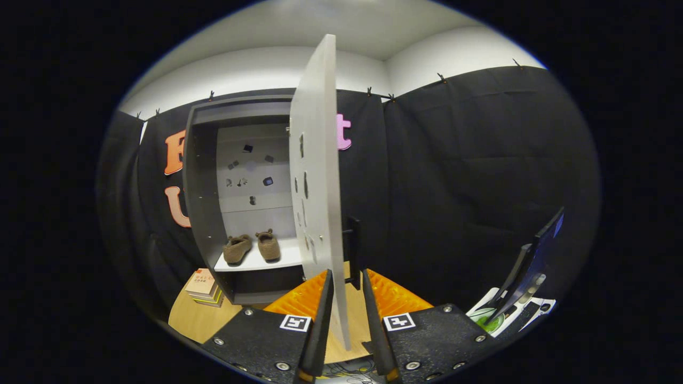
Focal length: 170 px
[INFO] farther target (the spot at pixel (x=298, y=284), the spot at pixel (x=254, y=117)): The spot at pixel (x=298, y=284).
[INFO] the spot at pixel (x=486, y=216) z distance from camera: 0.67 meters.
[INFO] camera proximity the spot at pixel (x=415, y=127) vs the spot at pixel (x=391, y=159): The spot at pixel (x=415, y=127).
[INFO] the spot at pixel (x=372, y=239) camera range: 1.22 meters.
